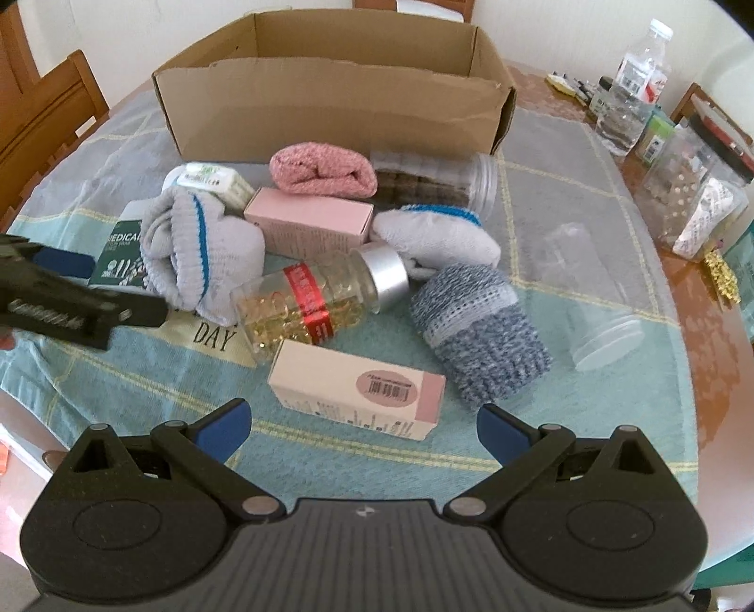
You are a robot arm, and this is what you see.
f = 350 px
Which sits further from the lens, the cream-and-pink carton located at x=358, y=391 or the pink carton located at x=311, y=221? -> the pink carton
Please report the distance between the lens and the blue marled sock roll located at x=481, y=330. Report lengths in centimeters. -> Approximately 16.5 cm.
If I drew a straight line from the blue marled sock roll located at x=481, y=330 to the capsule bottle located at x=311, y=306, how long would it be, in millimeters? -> I get 83 mm.
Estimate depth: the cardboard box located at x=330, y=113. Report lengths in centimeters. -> 22.1 cm.
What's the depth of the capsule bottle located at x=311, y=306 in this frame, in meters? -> Looks like 0.165 m.
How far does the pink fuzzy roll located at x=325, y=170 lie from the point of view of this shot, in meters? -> 0.194 m.
